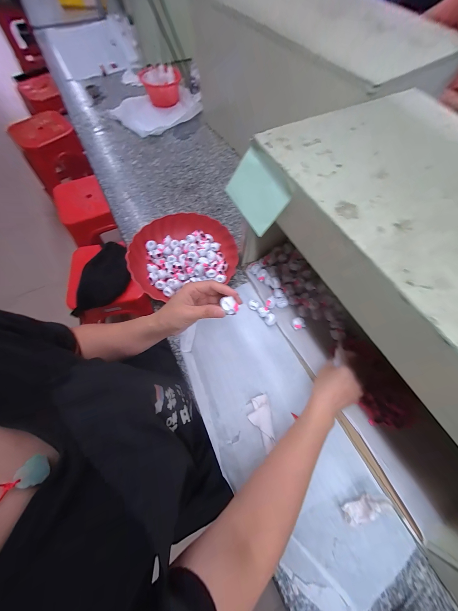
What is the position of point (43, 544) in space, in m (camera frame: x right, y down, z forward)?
(-0.130, 0.167, 0.147)

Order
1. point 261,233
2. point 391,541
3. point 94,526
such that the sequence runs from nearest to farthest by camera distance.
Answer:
point 94,526 → point 261,233 → point 391,541

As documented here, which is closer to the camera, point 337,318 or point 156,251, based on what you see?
point 337,318

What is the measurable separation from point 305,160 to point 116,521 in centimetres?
41.3

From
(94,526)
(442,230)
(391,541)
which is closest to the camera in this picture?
(94,526)

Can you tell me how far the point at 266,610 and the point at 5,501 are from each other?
1.32 meters

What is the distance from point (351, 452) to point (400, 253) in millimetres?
354

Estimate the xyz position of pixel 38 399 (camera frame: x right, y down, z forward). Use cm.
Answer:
(-17.3, 8.5, 19.1)

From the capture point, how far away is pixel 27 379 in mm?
196

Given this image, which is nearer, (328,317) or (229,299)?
(229,299)

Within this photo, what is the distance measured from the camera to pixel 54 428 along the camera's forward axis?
0.614 feet

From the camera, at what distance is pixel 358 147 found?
264 mm

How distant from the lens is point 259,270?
1.555ft

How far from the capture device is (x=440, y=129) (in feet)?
0.96

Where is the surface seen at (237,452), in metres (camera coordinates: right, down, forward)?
(0.014, 0.251, 0.361)

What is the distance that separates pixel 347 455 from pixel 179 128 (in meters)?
1.11

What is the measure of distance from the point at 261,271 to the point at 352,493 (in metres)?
0.42

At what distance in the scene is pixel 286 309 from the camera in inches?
18.25

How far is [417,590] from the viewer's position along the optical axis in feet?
1.00

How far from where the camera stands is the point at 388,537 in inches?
12.71

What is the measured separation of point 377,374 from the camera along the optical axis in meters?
0.38

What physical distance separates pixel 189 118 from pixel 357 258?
3.308 ft
